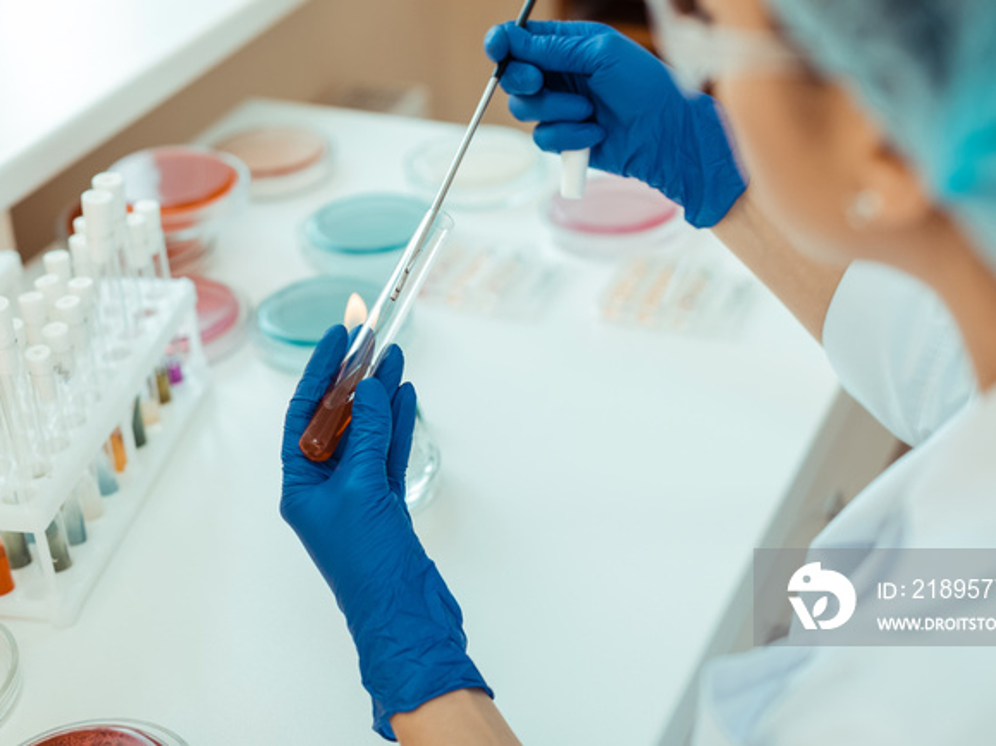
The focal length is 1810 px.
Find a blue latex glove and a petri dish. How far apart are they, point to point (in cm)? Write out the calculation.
Blue latex glove: pixel (374, 537), depth ≈ 86.9 cm
Petri dish: pixel (480, 169), depth ≈ 132.6 cm
Gap in the image plane ≈ 22.7 cm
Depth gap = 132.6 − 86.9 = 45.7 cm
Straight-line distance = √(gap in the image plane² + depth gap²) = √(22.7² + 45.7²) = 51.0 cm
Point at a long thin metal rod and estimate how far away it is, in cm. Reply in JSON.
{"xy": [463, 145], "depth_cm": 96.4}
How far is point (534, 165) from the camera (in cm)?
131.9
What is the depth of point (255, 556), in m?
0.97
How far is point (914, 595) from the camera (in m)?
0.78
